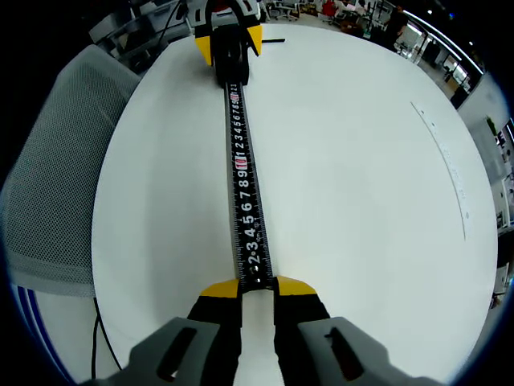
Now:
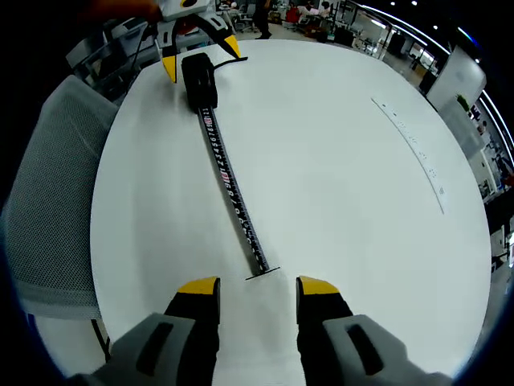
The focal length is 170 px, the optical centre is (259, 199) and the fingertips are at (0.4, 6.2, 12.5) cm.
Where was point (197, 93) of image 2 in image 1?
[227, 66]
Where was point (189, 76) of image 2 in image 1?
[217, 47]
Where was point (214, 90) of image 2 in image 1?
[246, 66]
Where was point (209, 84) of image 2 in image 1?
[240, 59]
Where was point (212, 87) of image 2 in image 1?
[244, 62]
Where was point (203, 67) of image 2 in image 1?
[236, 39]
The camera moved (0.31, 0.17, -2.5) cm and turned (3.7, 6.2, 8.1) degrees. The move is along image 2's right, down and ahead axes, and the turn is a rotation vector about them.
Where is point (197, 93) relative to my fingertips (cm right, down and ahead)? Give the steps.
In image 1: (227, 66)
Lens distortion: too large to triangulate
Depth by eye ≈ 20.1 cm
Right of the camera ≈ -9.0 cm
Down from the camera ≈ -15.3 cm
From the fingertips = (right, down, depth) − fingertips = (-9.0, -15.3, 20.1) − (0.4, 6.2, 12.5) = (-9.4, -21.5, 7.6) cm
Between the fingers? no
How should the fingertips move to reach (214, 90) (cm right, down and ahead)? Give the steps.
In image 1: (246, 66)
Lens distortion: too large to triangulate
Depth by eye ≈ 21.0 cm
Right of the camera ≈ -6.7 cm
Down from the camera ≈ -16.2 cm
From the fingertips = (right, down, depth) − fingertips = (-6.7, -16.2, 21.0) − (0.4, 6.2, 12.5) = (-7.1, -22.4, 8.5) cm
Between the fingers? no
